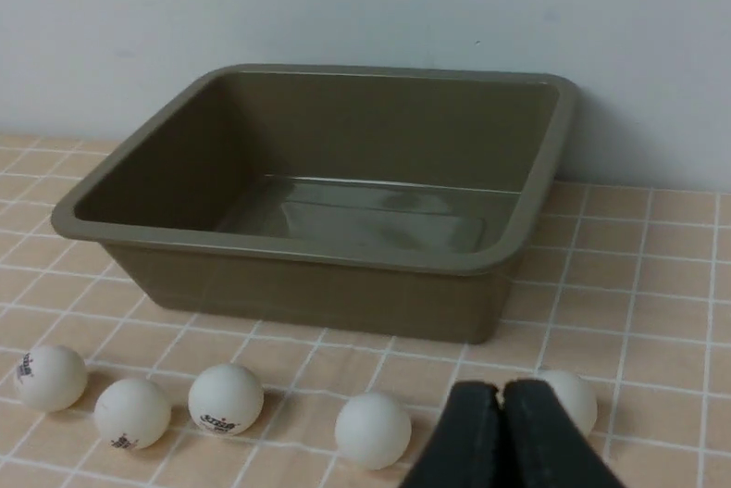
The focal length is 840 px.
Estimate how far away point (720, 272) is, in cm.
55.4
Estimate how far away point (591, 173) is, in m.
0.662
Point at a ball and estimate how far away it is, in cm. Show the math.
Pixel: (374, 429)
Edges: (356, 464), (389, 397)
Span in the image = sqrt((389 - 356)^2 + (464 - 397)^2) = 75 px
Actual span: about 3.8 cm
Distance from the camera = focal length * actual span / span in the image = 840 * 3.8 / 75 = 42.6 cm
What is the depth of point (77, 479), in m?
0.473
